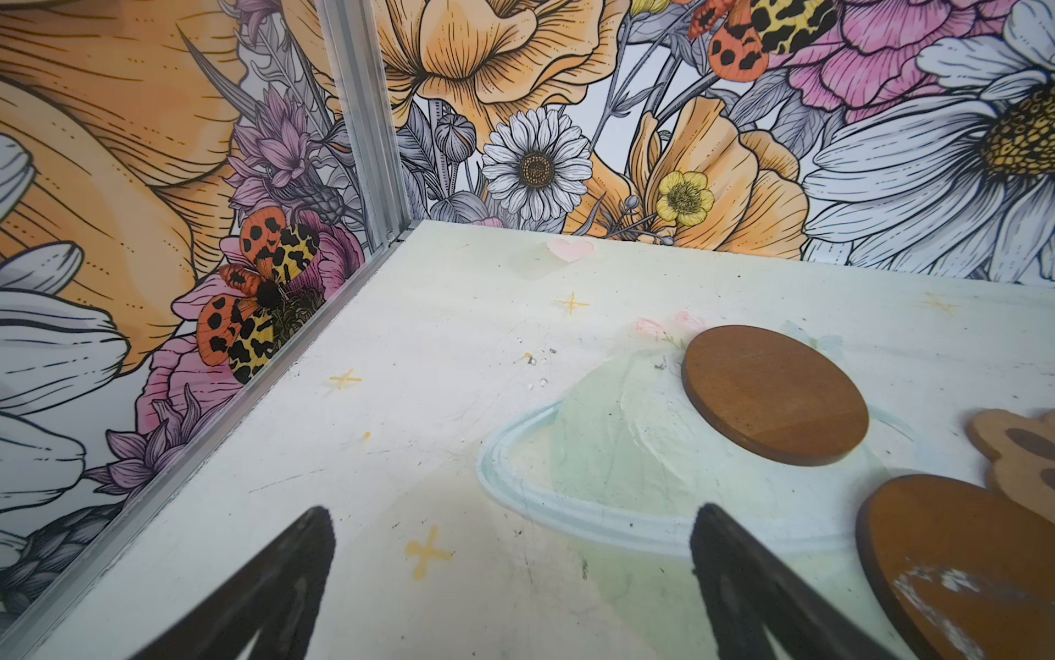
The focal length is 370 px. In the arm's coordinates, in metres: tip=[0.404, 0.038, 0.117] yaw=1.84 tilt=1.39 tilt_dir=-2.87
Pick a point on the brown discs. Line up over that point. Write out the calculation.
Brown discs: pixel (773, 394)
Where the gripper would land: (512, 656)
Offset right in the image ≈ 0.173 m
Offset up in the image ≈ 0.119 m
Image right, in the arm's axes = (cos(yaw), sin(yaw)) = (cos(1.84), sin(1.84)) = (-0.266, 0.964)
Image up, in the arm's axes = (-sin(yaw), cos(yaw)) = (-0.964, -0.266)
Move = offset right * image right + offset up * image up = 0.173 * (-0.266, 0.964) + 0.119 * (-0.964, -0.266) = (-0.161, 0.135) m
Goal = tip + move = (0.404, 0.038) + (-0.161, 0.135) = (0.243, 0.173) m
Distance to move = sqrt((-0.161)^2 + 0.135^2) = 0.210 m
Lined up before the move (within 0.02 m)? 0.210 >= 0.02, so no
